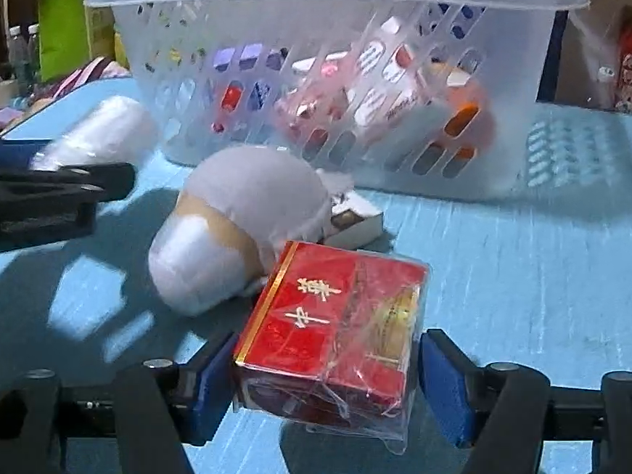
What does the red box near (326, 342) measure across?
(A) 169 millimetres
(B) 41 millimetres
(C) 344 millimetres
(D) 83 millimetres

(B)

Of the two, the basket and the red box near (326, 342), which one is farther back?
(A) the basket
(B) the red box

(A)

